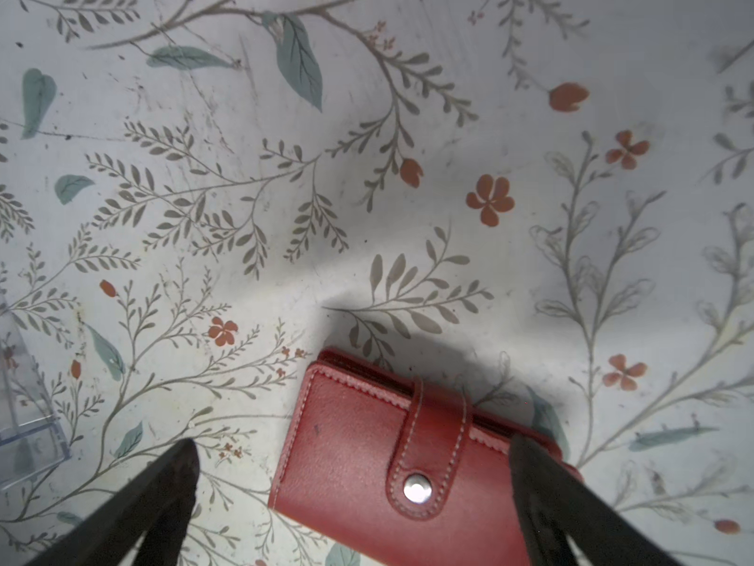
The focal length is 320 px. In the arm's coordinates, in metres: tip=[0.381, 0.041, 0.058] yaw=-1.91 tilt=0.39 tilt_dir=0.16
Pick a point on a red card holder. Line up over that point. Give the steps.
Red card holder: pixel (380, 429)
Spot straight below the gripper: (365, 412)
Error right in the picture ≈ 0.006 m
Error up in the picture ≈ -0.005 m
Picture right, in the arm's axes = (cos(yaw), sin(yaw)) = (cos(-1.91), sin(-1.91)) = (-0.333, -0.943)
Picture up, in the arm's axes = (-sin(yaw), cos(yaw)) = (0.943, -0.333)
Move = error right * picture right + error up * picture up = 0.006 * (-0.333, -0.943) + (-0.005) * (0.943, -0.333) = (-0.007, -0.004) m
Goal = tip + move = (0.381, 0.041) + (-0.007, -0.004) = (0.374, 0.037) m
Length of the move = sqrt((-0.007)^2 + (-0.004)^2) = 0.008 m
Lined up before moving (within 0.02 m)? 0.008 < 0.02, so yes
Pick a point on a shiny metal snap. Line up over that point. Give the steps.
Shiny metal snap: pixel (418, 490)
Spot straight below the gripper: (365, 412)
Error right in the picture ≈ 0.020 m
Error up in the picture ≈ -0.021 m
Picture right, in the arm's axes = (cos(yaw), sin(yaw)) = (cos(-1.91), sin(-1.91)) = (-0.333, -0.943)
Picture up, in the arm's axes = (-sin(yaw), cos(yaw)) = (0.943, -0.333)
Move = error right * picture right + error up * picture up = 0.020 * (-0.333, -0.943) + (-0.021) * (0.943, -0.333) = (-0.026, -0.012) m
Goal = tip + move = (0.381, 0.041) + (-0.026, -0.012) = (0.355, 0.029) m
Length of the move = sqrt((-0.026)^2 + (-0.012)^2) = 0.029 m
Lined up before moving (within 0.02 m)? 0.029 >= 0.02, so no
